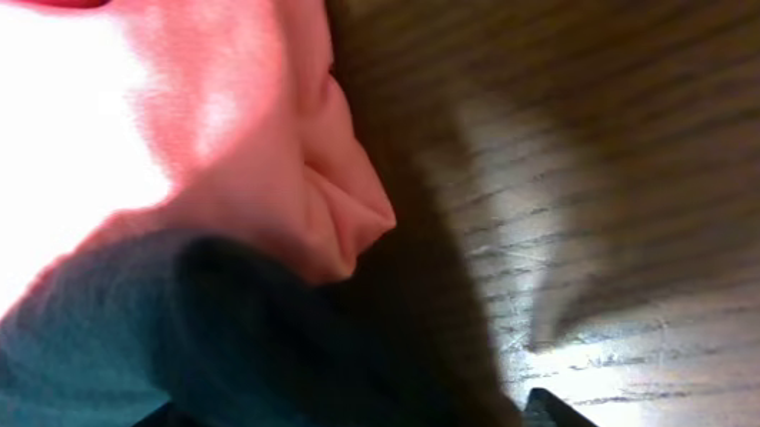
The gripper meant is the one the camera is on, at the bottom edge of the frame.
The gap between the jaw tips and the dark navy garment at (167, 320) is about 4 cm.
